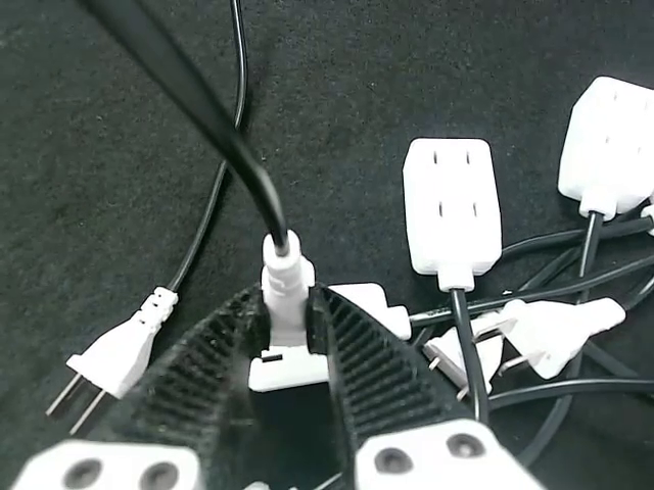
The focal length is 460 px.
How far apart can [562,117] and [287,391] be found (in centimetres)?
15.5

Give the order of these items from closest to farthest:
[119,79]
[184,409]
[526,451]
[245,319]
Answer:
1. [184,409]
2. [245,319]
3. [526,451]
4. [119,79]

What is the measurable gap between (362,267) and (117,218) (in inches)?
3.76

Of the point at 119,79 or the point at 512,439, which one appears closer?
the point at 512,439

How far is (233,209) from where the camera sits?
0.589 feet

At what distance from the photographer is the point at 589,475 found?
0.147 m

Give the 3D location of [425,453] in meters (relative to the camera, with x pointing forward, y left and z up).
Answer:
(0.074, -0.017, -0.034)

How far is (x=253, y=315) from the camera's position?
0.113 metres

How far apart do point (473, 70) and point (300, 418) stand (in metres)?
0.158

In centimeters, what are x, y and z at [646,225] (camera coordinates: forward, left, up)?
(16.7, -11.7, 0.5)

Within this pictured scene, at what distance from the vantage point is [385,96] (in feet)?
0.649

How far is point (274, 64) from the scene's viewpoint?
0.669ft

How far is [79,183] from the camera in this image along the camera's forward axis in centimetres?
18.4

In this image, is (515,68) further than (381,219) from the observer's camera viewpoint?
Yes

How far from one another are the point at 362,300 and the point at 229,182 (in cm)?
7.4

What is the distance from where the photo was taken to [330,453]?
0.490 feet

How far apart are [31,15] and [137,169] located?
10.2cm

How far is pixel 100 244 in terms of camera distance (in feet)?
0.574

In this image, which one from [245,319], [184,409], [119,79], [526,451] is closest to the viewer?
[184,409]

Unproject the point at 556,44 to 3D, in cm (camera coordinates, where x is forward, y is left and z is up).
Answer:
(20.7, -10.4, 8.6)

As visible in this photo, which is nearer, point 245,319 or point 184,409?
point 184,409

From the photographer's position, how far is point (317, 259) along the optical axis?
17.2 cm

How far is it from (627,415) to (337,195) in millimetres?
124
